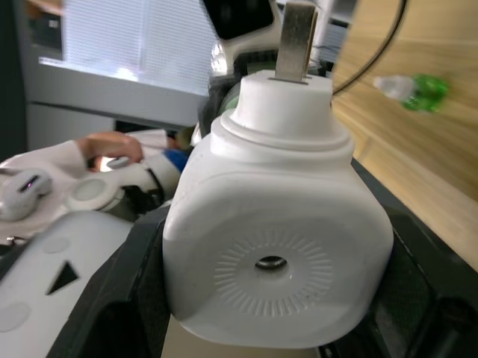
Is the breadth of the green bottle at pixel <420, 92> smaller than 2 inches? Return a boolean.
true
Need depth of the green bottle at pixel <420, 92> from the camera. Give it in inches.
approximately 13.5 inches
